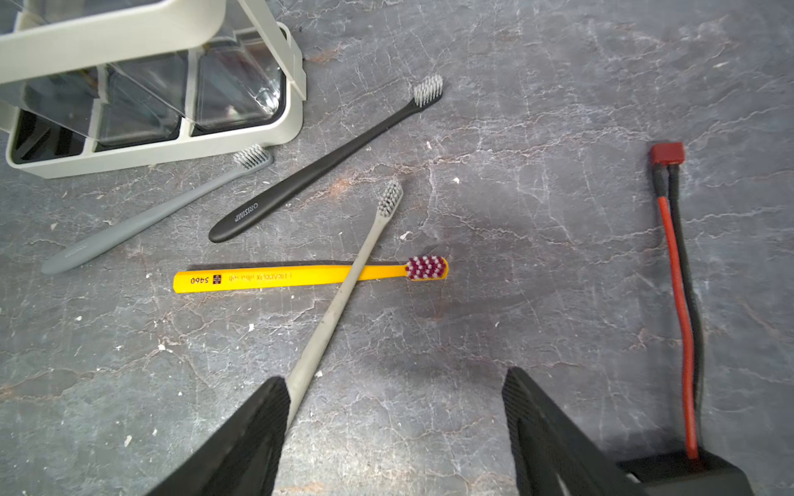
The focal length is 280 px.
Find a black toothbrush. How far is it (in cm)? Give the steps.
Location: (327, 164)
Edges: (211, 241), (443, 81)
Apparent size = sqrt((443 - 211)^2 + (241 - 81)^2) = 282 px
Actual size ≈ 18.5 cm
Distance = focal length * actual size / apparent size = 280 * 18.5 / 282 = 18.4 cm
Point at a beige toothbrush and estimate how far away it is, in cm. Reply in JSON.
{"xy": [344, 292], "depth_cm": 16.8}
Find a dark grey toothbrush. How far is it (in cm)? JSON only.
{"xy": [149, 215], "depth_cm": 20.0}
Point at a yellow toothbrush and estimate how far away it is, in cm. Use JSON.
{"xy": [257, 277], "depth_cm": 17.7}
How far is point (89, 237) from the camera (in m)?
0.202
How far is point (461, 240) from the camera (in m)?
0.174
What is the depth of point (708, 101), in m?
0.171
